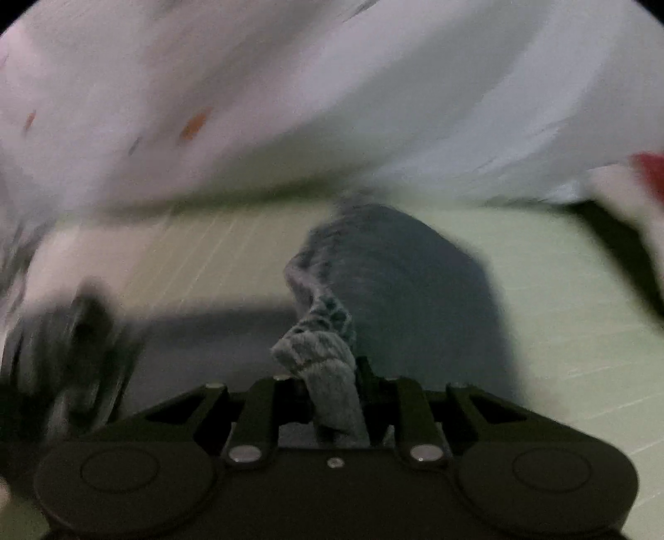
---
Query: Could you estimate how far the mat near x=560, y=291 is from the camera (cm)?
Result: 28.0cm
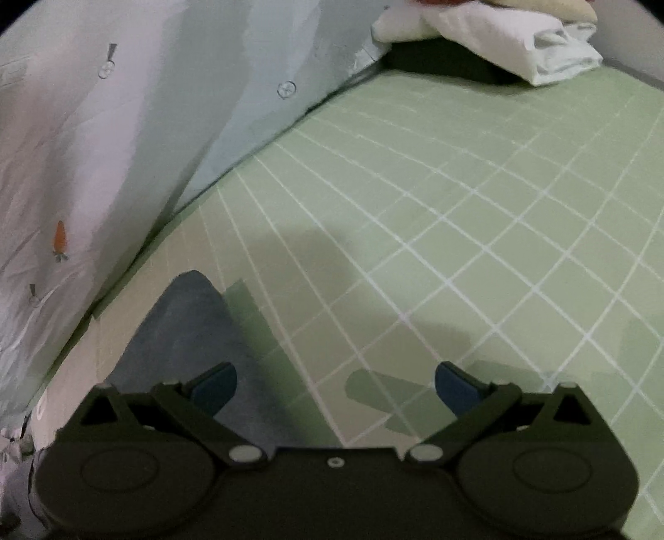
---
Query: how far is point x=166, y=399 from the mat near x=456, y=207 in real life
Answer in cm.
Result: 22.6cm
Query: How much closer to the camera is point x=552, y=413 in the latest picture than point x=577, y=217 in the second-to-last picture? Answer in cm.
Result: 33.3cm
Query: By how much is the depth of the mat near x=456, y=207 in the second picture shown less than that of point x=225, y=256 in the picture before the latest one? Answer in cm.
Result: 13.6cm
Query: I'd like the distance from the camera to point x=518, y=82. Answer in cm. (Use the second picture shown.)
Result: 28.0cm
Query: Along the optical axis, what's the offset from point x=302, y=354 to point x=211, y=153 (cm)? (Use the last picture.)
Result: 19.5cm
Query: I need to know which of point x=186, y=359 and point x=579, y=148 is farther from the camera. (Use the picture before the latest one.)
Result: point x=579, y=148
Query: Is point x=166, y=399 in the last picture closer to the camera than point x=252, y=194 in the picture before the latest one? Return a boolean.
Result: true
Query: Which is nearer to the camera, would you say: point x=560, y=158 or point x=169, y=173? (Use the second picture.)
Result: point x=560, y=158
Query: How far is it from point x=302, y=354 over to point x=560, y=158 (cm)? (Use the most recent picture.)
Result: 27.0cm
